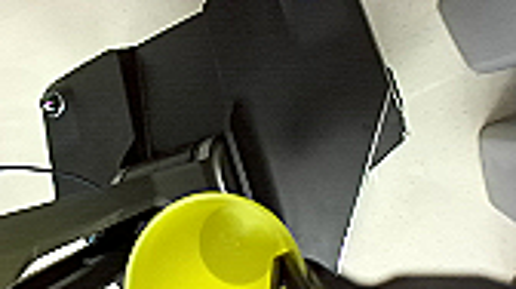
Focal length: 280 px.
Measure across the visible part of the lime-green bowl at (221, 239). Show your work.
True span ≈ 7.9 cm
Opposite edges: (136, 239), (293, 239)
Apparent span = 293 - 136 = 157 px
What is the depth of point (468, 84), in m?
0.60
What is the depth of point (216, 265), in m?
0.18
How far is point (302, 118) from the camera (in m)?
0.40
